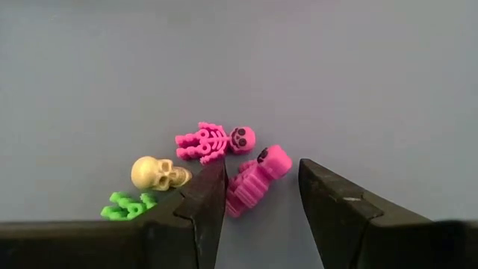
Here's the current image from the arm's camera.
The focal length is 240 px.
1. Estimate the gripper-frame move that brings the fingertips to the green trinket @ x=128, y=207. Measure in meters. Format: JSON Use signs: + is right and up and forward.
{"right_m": -0.054, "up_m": -0.006, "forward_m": -0.014}
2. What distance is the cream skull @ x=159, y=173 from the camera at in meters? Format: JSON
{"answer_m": 0.098}
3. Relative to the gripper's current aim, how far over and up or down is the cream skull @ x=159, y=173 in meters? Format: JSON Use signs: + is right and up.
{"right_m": -0.041, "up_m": 0.007}
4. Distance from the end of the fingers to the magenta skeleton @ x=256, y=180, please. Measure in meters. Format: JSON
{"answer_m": 0.011}
